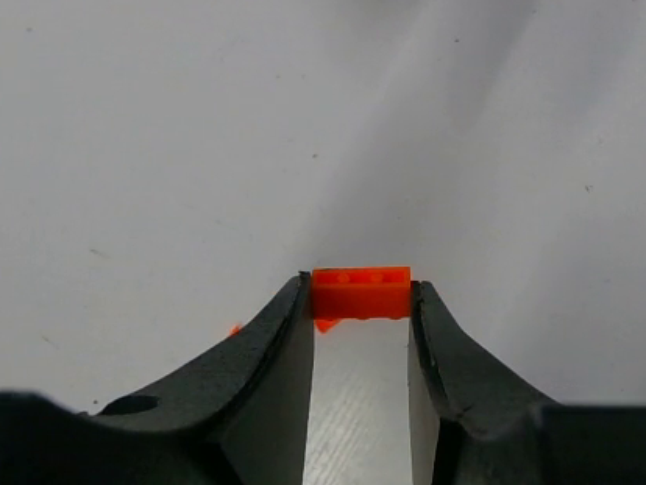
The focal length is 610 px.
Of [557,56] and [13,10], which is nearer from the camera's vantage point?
[557,56]

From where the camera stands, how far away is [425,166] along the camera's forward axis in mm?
396

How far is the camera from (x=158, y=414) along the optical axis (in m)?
0.072

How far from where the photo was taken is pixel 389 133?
0.408 m

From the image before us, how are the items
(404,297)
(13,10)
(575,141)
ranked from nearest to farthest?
(404,297), (575,141), (13,10)

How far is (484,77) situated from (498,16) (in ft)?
0.164

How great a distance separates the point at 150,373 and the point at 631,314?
0.296 m

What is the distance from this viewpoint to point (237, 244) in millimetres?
410

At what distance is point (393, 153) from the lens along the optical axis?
403 millimetres

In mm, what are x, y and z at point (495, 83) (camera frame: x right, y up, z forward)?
(117, 108, 401)

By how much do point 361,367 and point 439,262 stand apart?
0.079 meters

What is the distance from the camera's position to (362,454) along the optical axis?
1.166 ft

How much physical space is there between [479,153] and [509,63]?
71mm

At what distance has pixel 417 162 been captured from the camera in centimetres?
39.8

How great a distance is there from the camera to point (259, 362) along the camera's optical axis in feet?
0.310

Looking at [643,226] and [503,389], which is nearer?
[503,389]

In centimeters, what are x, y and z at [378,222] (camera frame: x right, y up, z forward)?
(3.6, 1.3, 39.3)

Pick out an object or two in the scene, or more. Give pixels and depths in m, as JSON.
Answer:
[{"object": "small orange lego", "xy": [361, 292], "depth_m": 0.144}]
